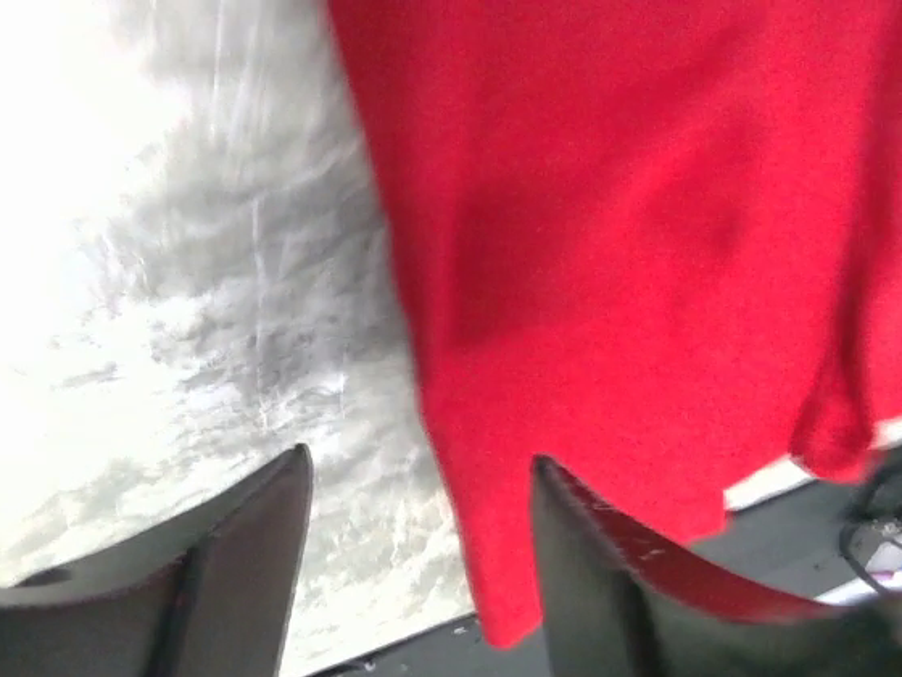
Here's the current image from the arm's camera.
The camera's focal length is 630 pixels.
Lining my fingers up with the red cloth at 677,213 takes a sideways move of 0.076 m to the right.
For the fingertips to be even with the red cloth at 677,213, the arm must advance 0.083 m.
